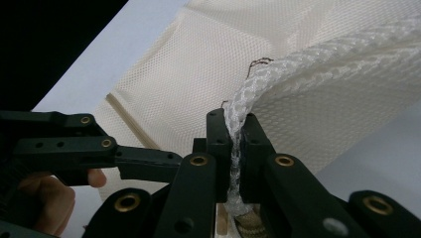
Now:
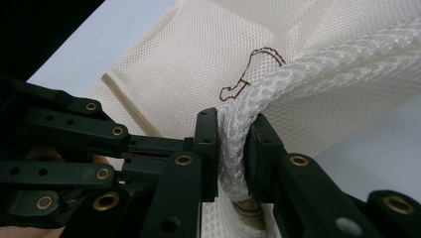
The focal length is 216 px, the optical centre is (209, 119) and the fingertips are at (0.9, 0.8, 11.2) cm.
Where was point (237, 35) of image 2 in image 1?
[235, 47]
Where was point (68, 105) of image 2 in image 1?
[64, 123]
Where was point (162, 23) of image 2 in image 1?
[162, 40]
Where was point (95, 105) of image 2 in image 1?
[89, 118]
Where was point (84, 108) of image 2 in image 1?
[79, 122]
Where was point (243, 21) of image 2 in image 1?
[240, 33]
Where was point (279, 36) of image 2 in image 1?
[277, 45]
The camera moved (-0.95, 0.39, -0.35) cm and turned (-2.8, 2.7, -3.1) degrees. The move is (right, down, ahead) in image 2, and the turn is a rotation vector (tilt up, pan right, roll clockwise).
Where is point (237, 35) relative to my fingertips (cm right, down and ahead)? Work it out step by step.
Same point in image 1: (235, 47)
Lens distortion: small
Corrected for the turn = (235, 47) rotated by (2.8, -2.7, 3.1) degrees = (229, 37)
Disparity in x = 229 − 237 = -8 px, too small to triangulate
Depth by eye ≈ 25.4 cm
Right of the camera = (x − centre x) × depth / focal length = (237 − 209) × 25.4 / 216 = 3.3 cm
Down from the camera = (y − centre y) × depth / focal length = (35 − 119) × 25.4 / 216 = -9.9 cm
From the fingertips = (right, down, depth) − fingertips = (3.3, -9.9, 25.4) − (0.9, 0.8, 11.2) = (2.4, -10.7, 14.2) cm
Between the fingers? no
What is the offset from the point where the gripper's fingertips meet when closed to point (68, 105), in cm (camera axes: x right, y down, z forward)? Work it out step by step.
Same point in image 1: (64, 123)
Lens distortion: small
Corrected for the turn = (64, 123) rotated by (2.8, -2.7, 3.1) degrees = (49, 104)
Disparity in x = 49 − 68 = -19 px
Pixels from centre = 49 − 209 = -160 px
Depth = (focal length × move right − pixels from centre × move ahead) / disparity = (216 × (-0.95) − (-160) × (-0.35)) / (-19) = (-205.2 − 56) / (-19) = -261.2 / (-19) = 13.7 cm
Right of the camera ≈ -9.1 cm
Down from the camera ≈ -0.9 cm
From the fingertips = (right, down, depth) − fingertips = (-9.1, -0.9, 13.7) − (0.9, 0.8, 11.2) = (-10.0, -1.7, 2.5) cm
Between the fingers? no
